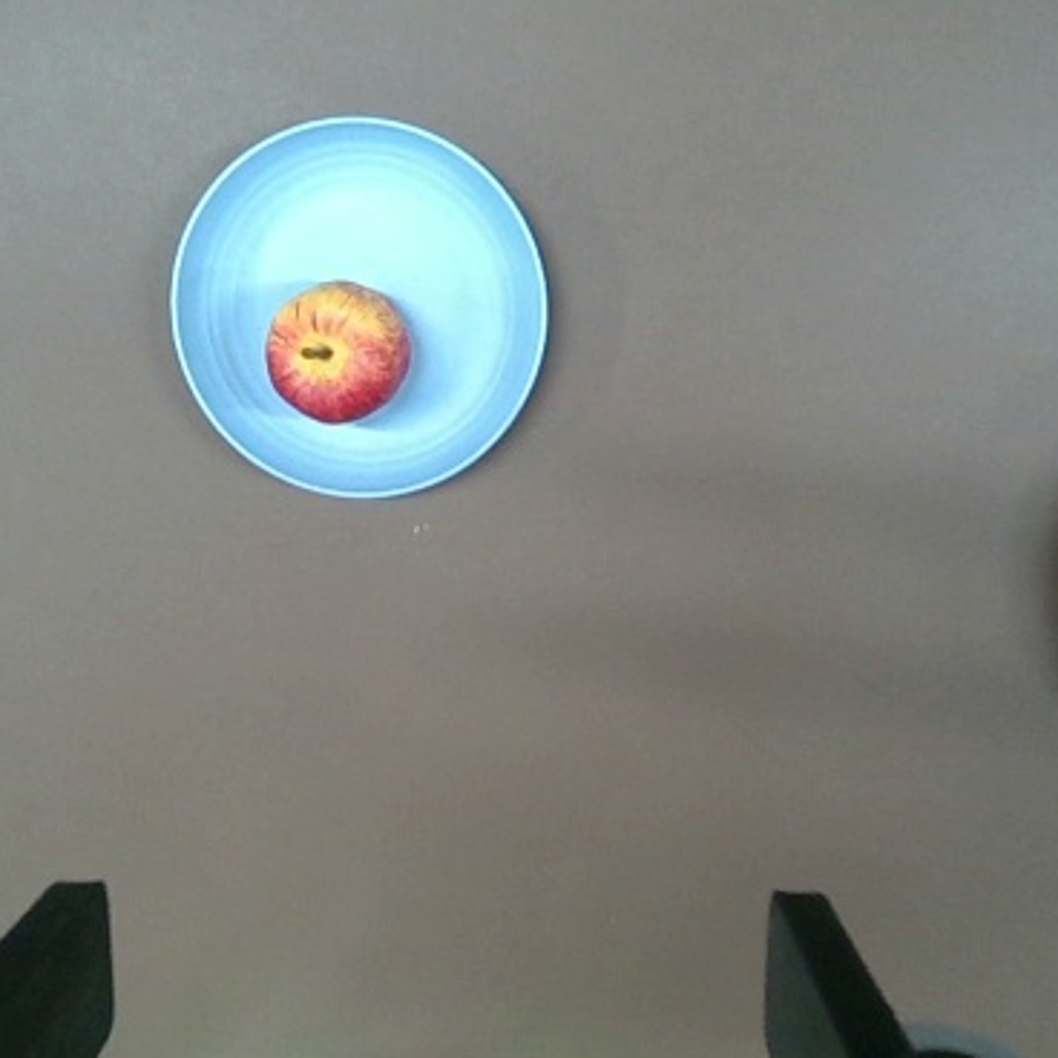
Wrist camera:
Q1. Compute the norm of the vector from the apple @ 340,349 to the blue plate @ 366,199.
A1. 94 mm

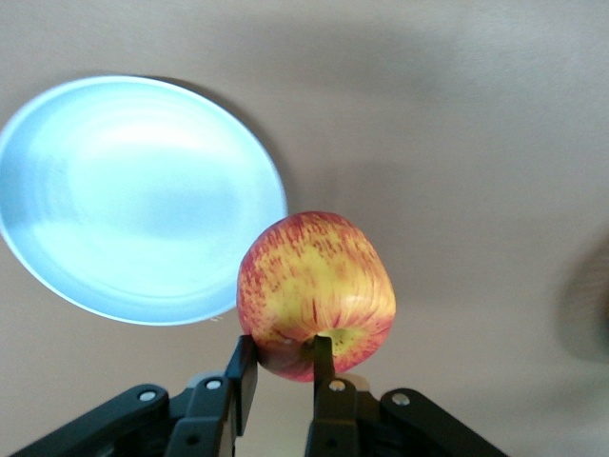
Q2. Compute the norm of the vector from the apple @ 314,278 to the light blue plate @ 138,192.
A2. 191 mm

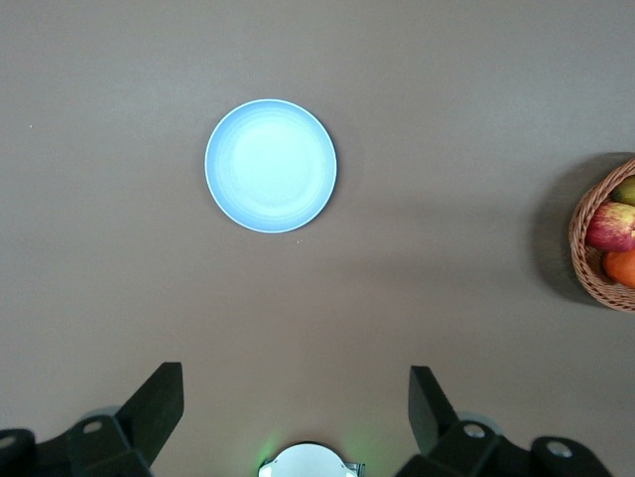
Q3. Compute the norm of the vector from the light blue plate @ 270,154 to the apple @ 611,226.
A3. 502 mm

